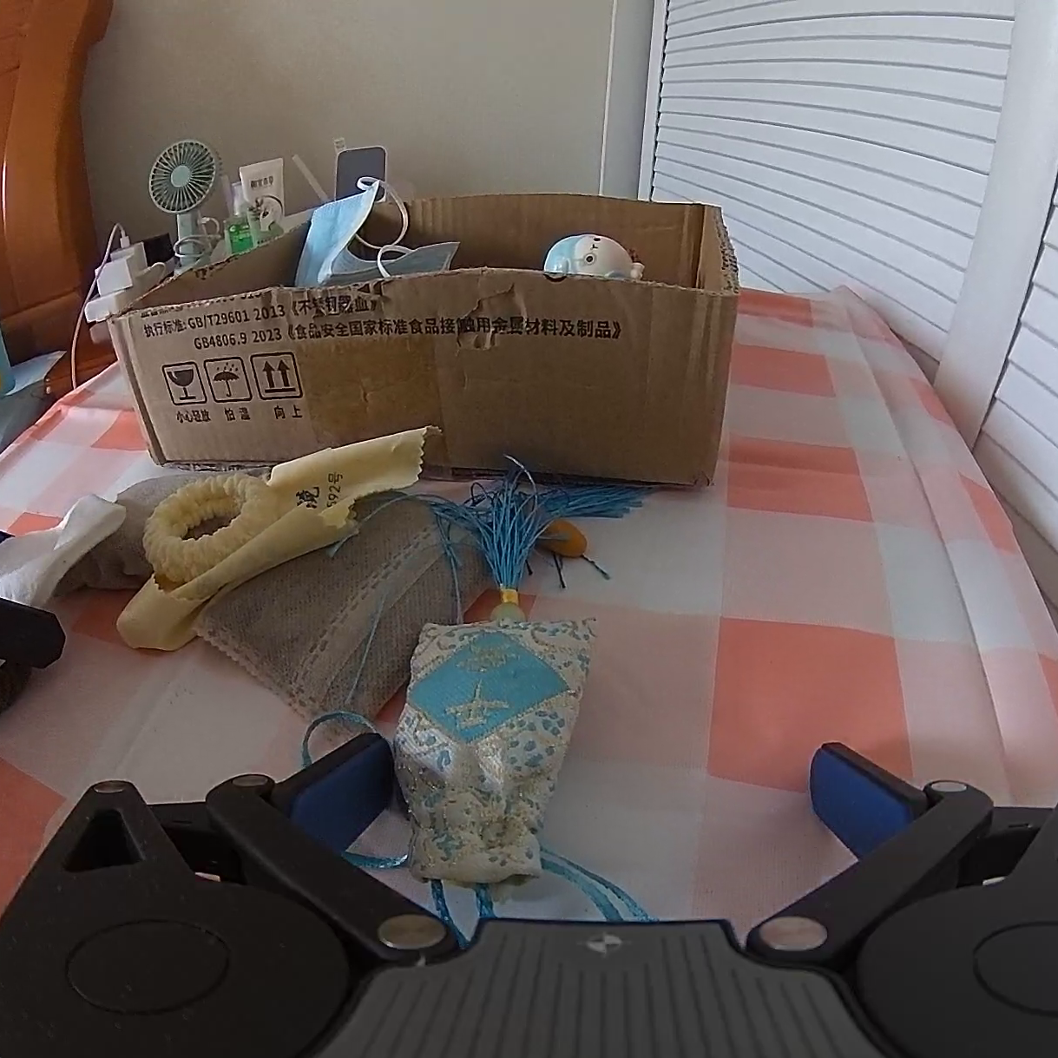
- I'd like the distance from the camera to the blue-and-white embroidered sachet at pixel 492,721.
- approximately 13.1 centimetres
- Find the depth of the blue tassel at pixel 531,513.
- approximately 20.1 centimetres
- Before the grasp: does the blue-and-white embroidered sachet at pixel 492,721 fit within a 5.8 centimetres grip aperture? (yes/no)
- yes
